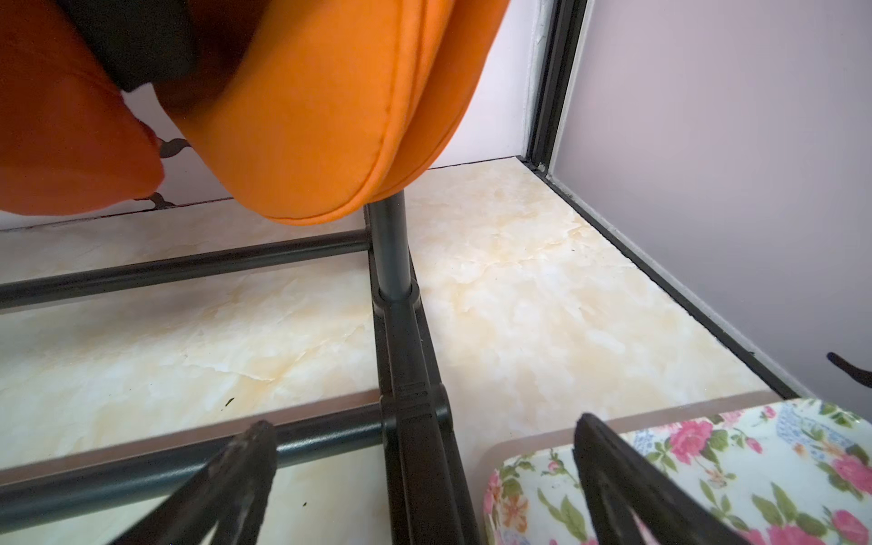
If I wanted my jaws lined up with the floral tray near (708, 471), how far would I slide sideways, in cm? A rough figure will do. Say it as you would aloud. fifteen centimetres to the right
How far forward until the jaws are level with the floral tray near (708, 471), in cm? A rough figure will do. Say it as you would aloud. four centimetres
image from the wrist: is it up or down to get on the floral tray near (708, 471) down
